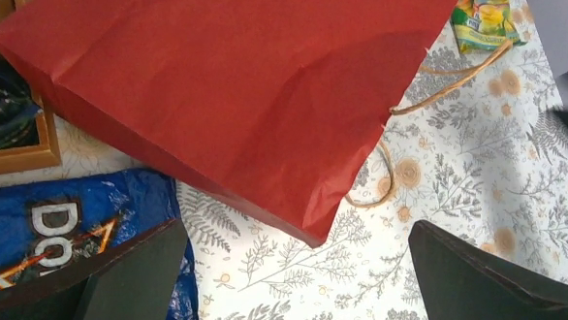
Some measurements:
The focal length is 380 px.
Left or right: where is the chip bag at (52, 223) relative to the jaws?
left
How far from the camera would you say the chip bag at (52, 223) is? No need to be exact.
~30 cm
